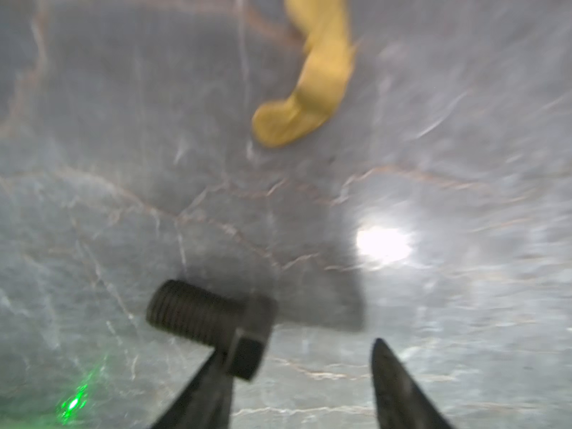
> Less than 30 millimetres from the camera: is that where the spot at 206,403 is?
No
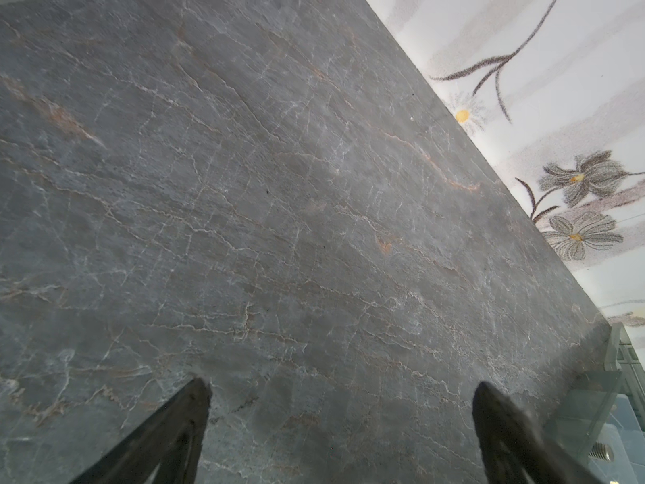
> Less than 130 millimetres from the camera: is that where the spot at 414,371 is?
No
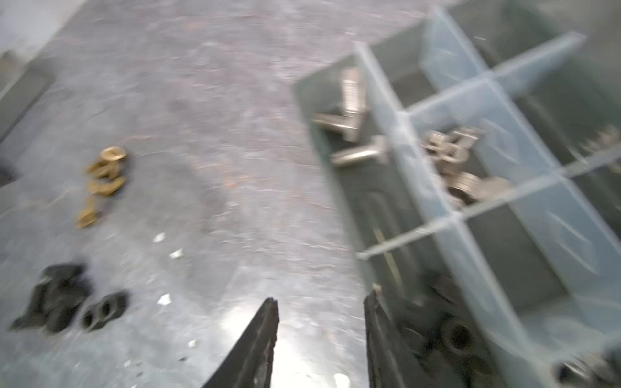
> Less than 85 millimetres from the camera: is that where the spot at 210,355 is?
No
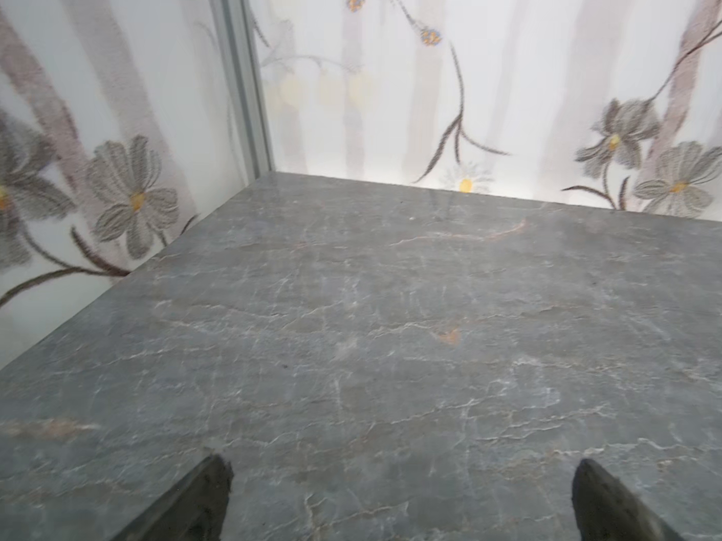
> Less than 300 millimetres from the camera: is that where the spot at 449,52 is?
No
